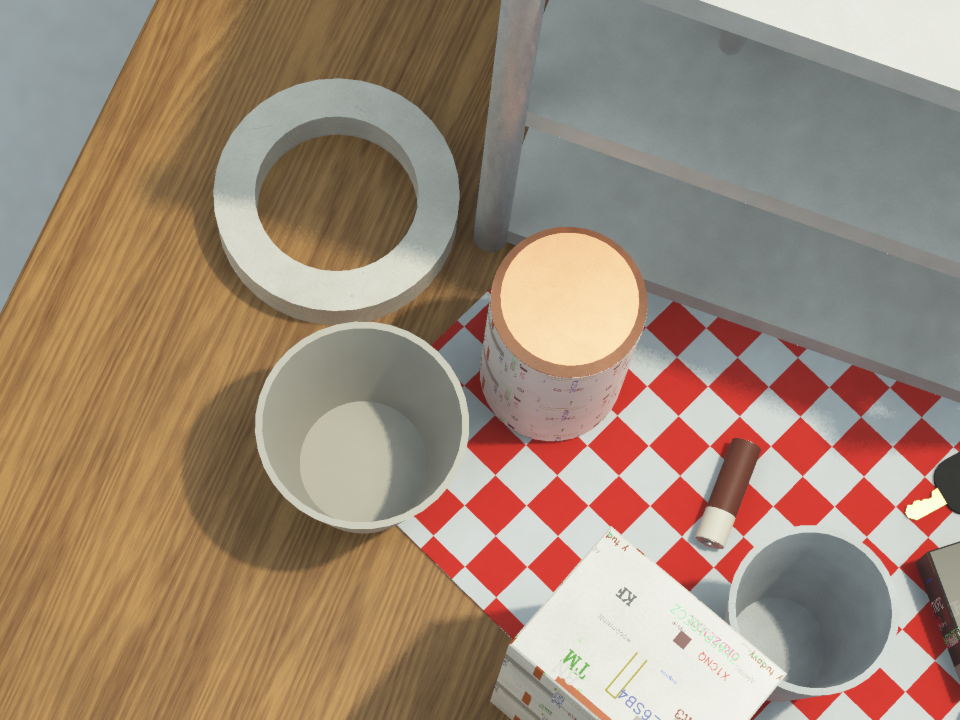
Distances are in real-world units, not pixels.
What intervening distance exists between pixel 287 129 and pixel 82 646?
0.26 m

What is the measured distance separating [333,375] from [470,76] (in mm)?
177

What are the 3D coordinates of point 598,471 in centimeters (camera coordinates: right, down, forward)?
(5.5, 5.1, 112.4)

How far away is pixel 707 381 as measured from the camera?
1138 millimetres

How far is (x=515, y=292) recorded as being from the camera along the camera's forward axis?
101.8 centimetres

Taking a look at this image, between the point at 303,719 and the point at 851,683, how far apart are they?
250 millimetres

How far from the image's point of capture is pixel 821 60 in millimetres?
849

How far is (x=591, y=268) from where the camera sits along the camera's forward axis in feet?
3.35

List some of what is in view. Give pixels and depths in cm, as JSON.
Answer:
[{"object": "cup", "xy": [815, 609], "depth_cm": 109.9}]

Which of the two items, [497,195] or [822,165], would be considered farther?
[497,195]

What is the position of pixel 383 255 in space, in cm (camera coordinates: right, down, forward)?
(-4.6, -4.9, 115.0)

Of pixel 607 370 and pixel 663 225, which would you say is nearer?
pixel 607 370

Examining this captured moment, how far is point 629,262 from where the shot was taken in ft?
3.36

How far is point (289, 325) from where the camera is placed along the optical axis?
113.9cm

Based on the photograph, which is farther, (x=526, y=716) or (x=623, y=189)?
(x=623, y=189)

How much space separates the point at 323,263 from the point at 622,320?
0.19 m

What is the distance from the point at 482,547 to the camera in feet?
3.65

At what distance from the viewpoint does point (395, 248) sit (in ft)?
3.69
